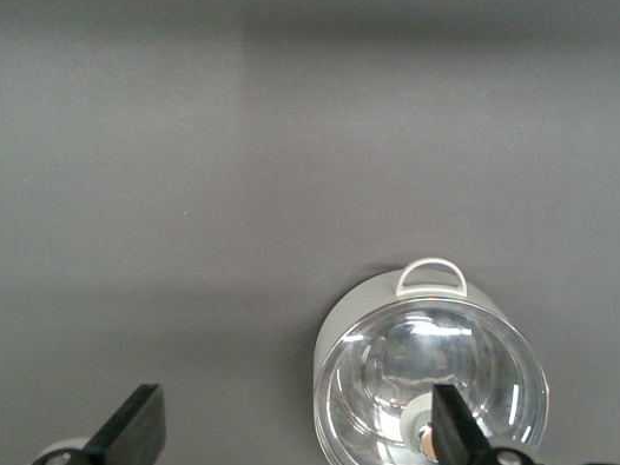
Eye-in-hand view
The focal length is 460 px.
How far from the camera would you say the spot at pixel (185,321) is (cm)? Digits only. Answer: 60.0
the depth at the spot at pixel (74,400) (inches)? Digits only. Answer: 24.5
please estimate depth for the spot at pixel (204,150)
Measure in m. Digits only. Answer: 0.568
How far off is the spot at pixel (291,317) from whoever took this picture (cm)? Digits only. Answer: 59.3
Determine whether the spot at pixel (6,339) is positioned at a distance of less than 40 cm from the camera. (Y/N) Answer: N
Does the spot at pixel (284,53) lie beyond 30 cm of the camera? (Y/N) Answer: Y
